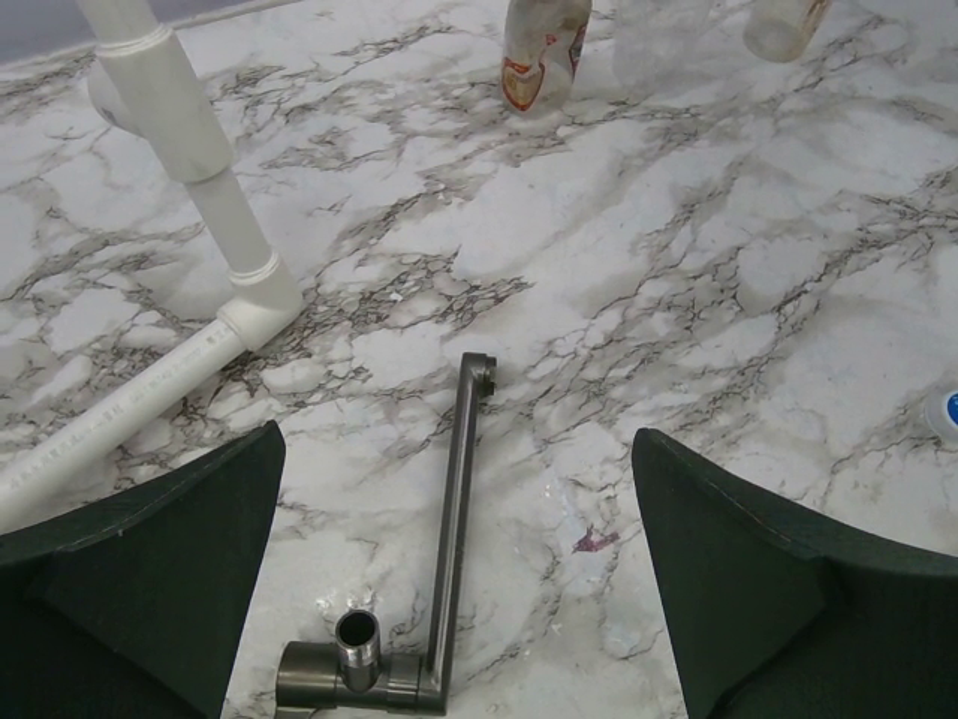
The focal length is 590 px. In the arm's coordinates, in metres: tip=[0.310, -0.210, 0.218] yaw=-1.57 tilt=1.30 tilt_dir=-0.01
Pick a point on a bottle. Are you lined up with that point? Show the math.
Bottle: at (544, 29)
Going straight down, the gripper lands at: (464, 541)
Offset right in the picture ≈ 0.050 m
Offset up in the picture ≈ 0.327 m
Picture right, in the arm's axes = (cos(yaw), sin(yaw)) = (cos(-1.57), sin(-1.57)) = (0.001, -1.000)
Picture up, in the arm's axes = (-sin(yaw), cos(yaw)) = (1.000, 0.001)
Move = offset right * picture right + offset up * picture up = 0.050 * (0.001, -1.000) + 0.327 * (1.000, 0.001) = (0.327, -0.050) m
New position = tip + move = (0.310, -0.210) + (0.327, -0.050) = (0.637, -0.260) m
Length of the move = sqrt(0.327^2 + (-0.050)^2) = 0.331 m
Lined up (within 0.02 m)? 0.331 >= 0.02, so no
